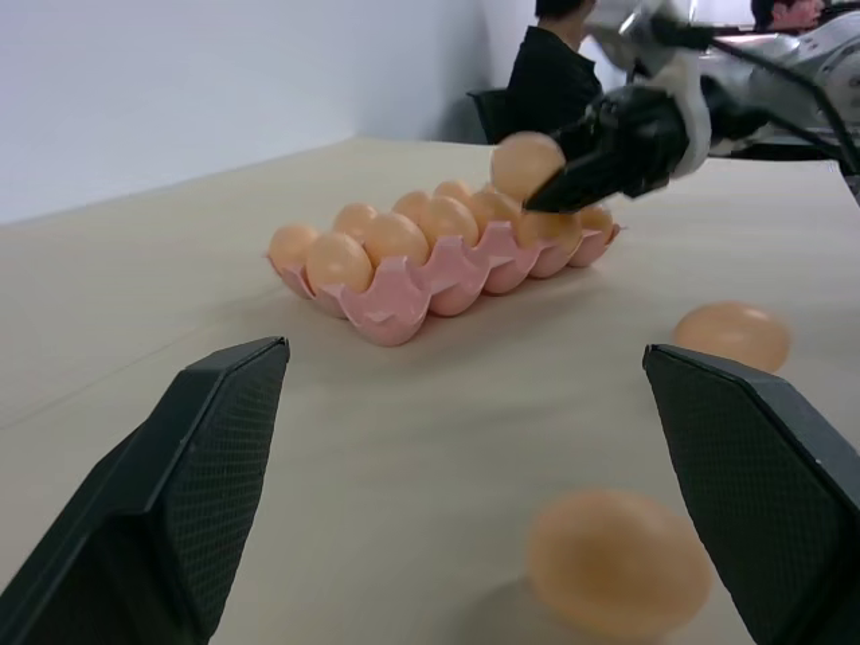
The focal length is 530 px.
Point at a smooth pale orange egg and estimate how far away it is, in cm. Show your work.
Position in the image: (395, 235)
Endpoints: (364, 239), (424, 238)
Size in pixels = sqrt((424 - 364)^2 + (239 - 238)^2) = 60 px
Physical size: about 3.7 cm
Distance = focal length * physical size / size in pixels = 530 * 3.7 / 60 = 32.7 cm
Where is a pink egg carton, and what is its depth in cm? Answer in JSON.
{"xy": [407, 292], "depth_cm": 28.9}
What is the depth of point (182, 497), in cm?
6.1
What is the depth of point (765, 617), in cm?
6.8
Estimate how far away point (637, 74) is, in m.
0.325
